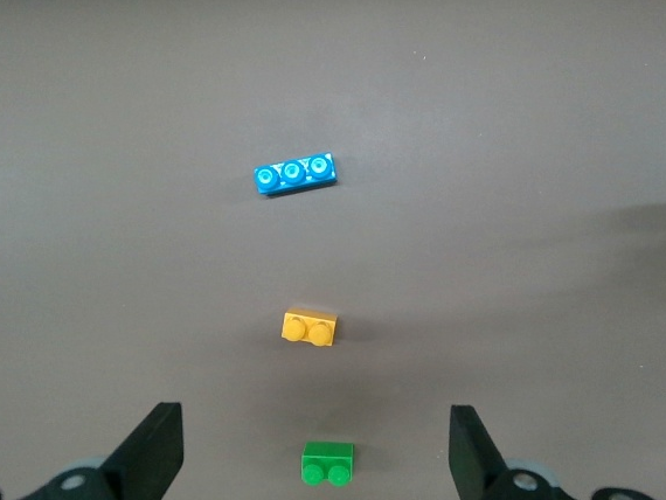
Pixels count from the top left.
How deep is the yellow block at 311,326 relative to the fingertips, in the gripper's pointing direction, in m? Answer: 0.379 m.
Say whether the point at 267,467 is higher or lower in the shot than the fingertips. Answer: Lower.
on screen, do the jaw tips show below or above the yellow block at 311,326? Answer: Below.
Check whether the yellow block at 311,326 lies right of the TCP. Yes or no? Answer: No.
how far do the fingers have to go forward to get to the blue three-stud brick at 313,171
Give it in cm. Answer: 38.1 cm.
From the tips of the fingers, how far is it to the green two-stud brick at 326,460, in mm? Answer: 442 mm.
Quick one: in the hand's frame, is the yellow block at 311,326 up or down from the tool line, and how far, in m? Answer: Down 0.072 m.
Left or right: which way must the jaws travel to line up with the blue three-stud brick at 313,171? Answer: Left.
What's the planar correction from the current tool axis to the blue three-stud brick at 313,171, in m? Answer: Left 0.030 m, then up 0.114 m.
